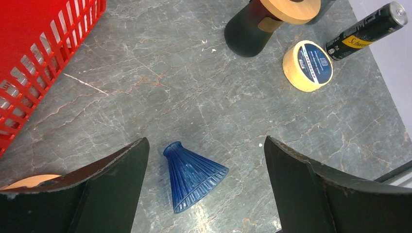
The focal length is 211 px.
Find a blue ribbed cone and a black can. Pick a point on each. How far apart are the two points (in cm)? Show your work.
Blue ribbed cone: pixel (194, 177), depth ≈ 27.9 cm
Black can: pixel (369, 29), depth ≈ 42.9 cm
Offset across the image ≈ 43.7 cm
Depth offset = 42.9 − 27.9 = 15.0 cm
Straight-line distance = √(offset across the image² + depth offset²) = √(43.7² + 15.0²) = 46.2 cm
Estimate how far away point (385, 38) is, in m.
0.588
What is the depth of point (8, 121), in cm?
23.3
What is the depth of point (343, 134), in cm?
47.6
